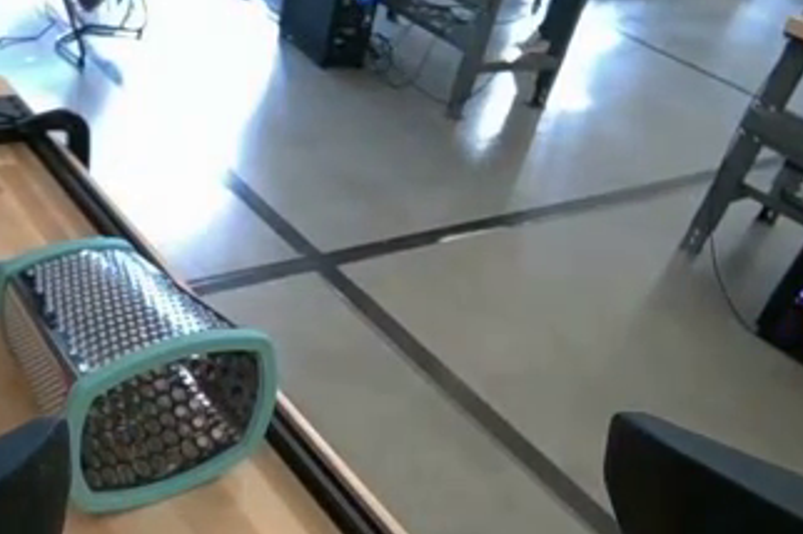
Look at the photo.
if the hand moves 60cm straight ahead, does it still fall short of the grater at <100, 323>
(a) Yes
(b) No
(b)
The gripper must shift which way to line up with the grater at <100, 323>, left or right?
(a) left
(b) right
(a)
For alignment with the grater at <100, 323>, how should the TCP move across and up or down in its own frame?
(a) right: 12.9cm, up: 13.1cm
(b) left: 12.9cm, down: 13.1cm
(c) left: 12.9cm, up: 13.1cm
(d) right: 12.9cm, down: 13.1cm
(b)
